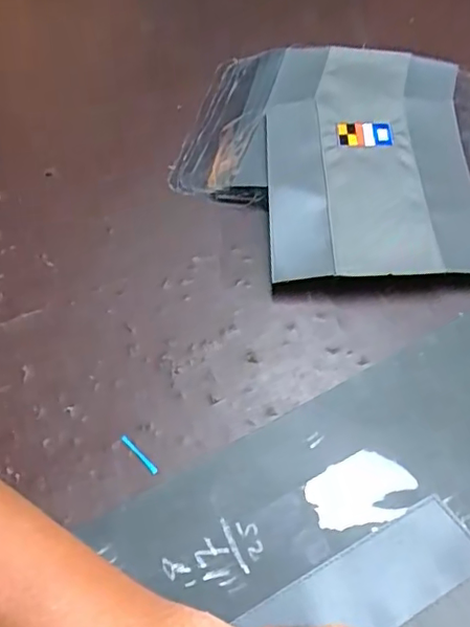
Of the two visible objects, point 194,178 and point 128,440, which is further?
point 194,178

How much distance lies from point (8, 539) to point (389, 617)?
0.676 feet

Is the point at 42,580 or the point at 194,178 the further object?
the point at 194,178

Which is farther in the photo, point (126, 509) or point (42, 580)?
point (126, 509)

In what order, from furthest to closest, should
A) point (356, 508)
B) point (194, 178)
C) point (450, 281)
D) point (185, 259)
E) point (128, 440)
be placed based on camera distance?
point (194, 178) → point (185, 259) → point (450, 281) → point (128, 440) → point (356, 508)

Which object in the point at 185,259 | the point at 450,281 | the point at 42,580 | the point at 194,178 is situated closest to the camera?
the point at 42,580

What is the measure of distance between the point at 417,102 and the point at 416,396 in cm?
31.9

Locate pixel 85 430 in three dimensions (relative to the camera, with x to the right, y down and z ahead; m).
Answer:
(-0.103, 0.081, 0.404)

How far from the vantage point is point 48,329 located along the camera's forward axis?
463mm

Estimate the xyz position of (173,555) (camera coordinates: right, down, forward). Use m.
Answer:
(-0.037, 0.144, 0.345)

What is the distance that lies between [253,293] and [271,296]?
0.050ft

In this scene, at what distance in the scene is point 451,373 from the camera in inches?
16.32

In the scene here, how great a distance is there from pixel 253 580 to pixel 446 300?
0.249m

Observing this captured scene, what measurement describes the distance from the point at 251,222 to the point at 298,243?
5.8 centimetres

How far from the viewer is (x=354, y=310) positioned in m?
0.451

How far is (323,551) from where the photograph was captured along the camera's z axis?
340 millimetres

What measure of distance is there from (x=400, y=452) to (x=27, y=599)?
0.245 m

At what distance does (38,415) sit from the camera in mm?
414

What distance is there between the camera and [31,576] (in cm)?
22.8

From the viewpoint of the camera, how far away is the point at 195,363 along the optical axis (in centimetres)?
43.2

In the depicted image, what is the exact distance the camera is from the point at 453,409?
0.396 m

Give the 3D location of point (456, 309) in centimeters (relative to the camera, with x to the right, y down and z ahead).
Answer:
(16.6, -0.3, 44.9)

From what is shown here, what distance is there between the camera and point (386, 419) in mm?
395
